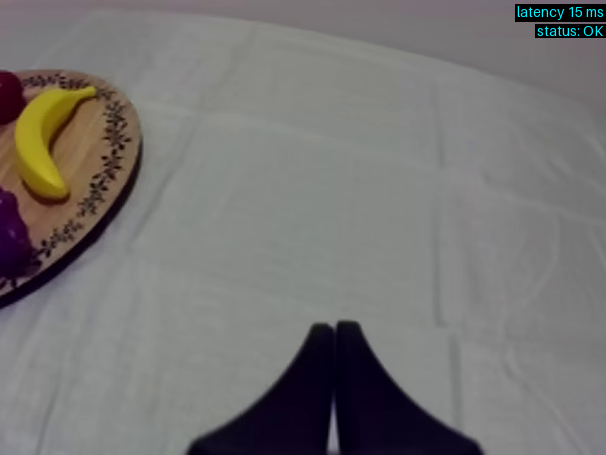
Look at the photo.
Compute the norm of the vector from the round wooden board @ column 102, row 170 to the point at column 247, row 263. Measured in 3D, the distance from the round wooden board @ column 102, row 170 to the point at column 247, row 263 is 14.0 cm.
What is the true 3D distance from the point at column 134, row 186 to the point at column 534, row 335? Straight-line distance, the point at column 134, row 186 to the point at column 534, row 335: 33.0 cm.
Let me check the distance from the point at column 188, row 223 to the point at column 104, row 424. The 3D distance between the point at column 188, row 223 and the point at column 104, row 424 comes to 15.8 cm.
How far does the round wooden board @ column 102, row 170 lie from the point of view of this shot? The z-distance from the camera to the round wooden board @ column 102, row 170 is 34.4 cm.
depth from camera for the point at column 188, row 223 The point at column 188, row 223 lies at roughly 33.8 cm from the camera.
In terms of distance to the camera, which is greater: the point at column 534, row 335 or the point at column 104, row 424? In terms of distance to the camera, between the point at column 534, row 335 and the point at column 104, row 424 the larger belongs to the point at column 534, row 335.
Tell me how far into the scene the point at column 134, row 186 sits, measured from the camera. Seen from the camera, the point at column 134, row 186 lies at a depth of 35.2 cm.
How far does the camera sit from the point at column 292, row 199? The range from the camera to the point at column 292, row 199 is 37.2 cm.
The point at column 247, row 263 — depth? In this image, the depth of the point at column 247, row 263 is roughly 32.3 cm.
